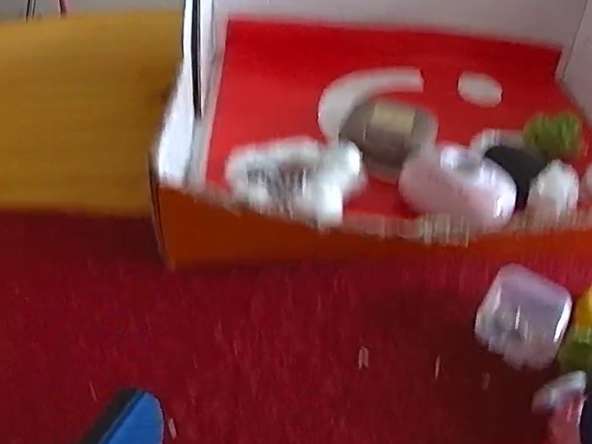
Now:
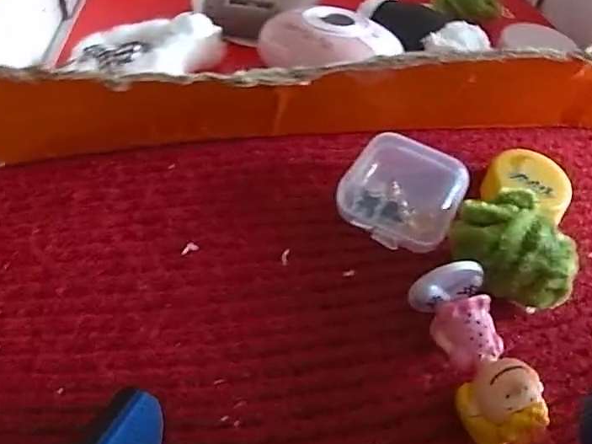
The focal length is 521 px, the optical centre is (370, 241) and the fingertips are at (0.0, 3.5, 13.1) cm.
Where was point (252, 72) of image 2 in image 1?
[421, 226]
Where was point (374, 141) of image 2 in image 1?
[499, 274]
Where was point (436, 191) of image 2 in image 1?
[549, 320]
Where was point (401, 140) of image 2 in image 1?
[519, 273]
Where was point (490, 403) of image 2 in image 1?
out of view
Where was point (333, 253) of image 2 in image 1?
[473, 364]
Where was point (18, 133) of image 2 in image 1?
[201, 247]
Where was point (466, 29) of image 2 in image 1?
[560, 173]
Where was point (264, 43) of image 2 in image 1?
[405, 184]
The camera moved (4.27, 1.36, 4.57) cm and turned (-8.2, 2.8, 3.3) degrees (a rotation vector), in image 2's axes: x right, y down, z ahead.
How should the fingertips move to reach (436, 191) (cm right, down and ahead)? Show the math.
Match in image 1: (549, 320)
Lens distortion: too large to triangulate
Depth ~ 15.8 cm
Right of the camera = (x - centre x) * depth / focal length = (436 - 370) * 15.8 / 521 = 2.0 cm
Down from the camera = (y - centre y) * depth / focal length = (191 - 241) * 15.8 / 521 = -1.5 cm
From the fingertips = (right, down, depth) - fingertips = (2.0, -1.5, 15.8) - (0.0, 3.5, 13.1) = (2.0, -5.0, 2.7) cm
Is that point where the fingertips would close? no
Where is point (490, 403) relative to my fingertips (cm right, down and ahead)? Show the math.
Match in image 1: out of view, so can't triangulate
Depth ~ 11.9 cm
Right of the camera ~ 2.9 cm
Down from the camera ~ 3.9 cm
From the fingertips = (right, down, depth) - fingertips = (2.9, 3.9, 11.9) - (0.0, 3.5, 13.1) = (2.9, 0.4, -1.2) cm
Is that point where the fingertips would close? maybe
